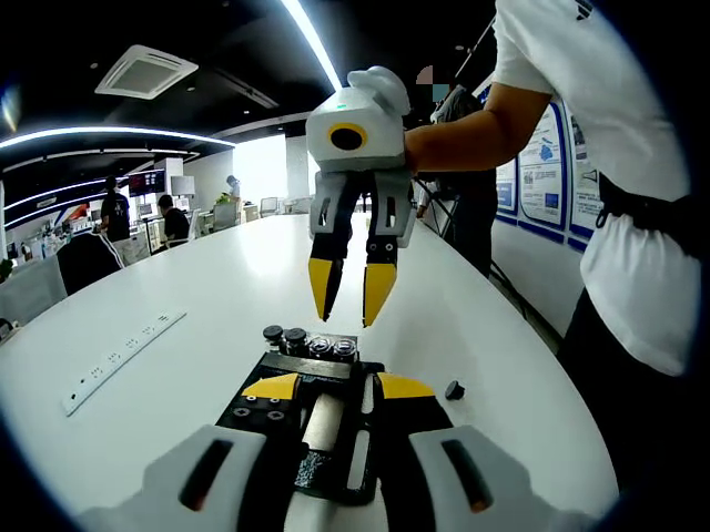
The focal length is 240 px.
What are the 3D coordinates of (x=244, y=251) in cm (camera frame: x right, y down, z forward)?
(-33.7, -6.4, 72.0)

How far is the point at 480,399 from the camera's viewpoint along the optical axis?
0.579 feet

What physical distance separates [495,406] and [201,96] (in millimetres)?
4733

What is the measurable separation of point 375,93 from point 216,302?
40.1 cm

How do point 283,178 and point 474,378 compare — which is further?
point 283,178

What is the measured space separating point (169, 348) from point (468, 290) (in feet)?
1.68

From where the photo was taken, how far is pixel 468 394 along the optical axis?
18.7cm

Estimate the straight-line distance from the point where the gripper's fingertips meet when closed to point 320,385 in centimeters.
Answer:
6.9

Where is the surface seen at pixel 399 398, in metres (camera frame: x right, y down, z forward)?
(0.022, 0.054, 0.086)

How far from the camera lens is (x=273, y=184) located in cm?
520.7

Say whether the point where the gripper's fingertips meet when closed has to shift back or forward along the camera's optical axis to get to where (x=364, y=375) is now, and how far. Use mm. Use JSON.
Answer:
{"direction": "forward", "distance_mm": 105}

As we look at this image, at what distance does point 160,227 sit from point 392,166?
20.194 feet

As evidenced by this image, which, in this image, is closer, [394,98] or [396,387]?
[396,387]

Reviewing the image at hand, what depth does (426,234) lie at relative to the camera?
3.000 feet

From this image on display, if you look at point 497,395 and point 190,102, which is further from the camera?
point 190,102

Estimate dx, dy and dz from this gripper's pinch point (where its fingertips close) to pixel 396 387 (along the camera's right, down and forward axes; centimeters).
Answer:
(1.9, -0.5, -1.9)

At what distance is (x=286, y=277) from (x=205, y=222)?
3716 millimetres

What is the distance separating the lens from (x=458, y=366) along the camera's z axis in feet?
0.74

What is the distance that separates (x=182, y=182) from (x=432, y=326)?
4223mm

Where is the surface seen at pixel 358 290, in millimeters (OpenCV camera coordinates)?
(22, 37, 423)

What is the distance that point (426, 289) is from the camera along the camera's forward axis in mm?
419

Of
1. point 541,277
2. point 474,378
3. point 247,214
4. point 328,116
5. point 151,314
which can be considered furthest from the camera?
point 247,214

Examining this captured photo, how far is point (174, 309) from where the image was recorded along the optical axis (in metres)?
0.34

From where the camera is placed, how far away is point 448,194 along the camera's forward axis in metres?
0.97

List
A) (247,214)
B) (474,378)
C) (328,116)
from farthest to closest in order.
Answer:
(247,214) > (474,378) > (328,116)

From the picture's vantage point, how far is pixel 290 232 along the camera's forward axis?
1015 millimetres

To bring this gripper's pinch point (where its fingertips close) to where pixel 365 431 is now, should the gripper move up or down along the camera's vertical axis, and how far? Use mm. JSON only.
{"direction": "down", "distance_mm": 75}
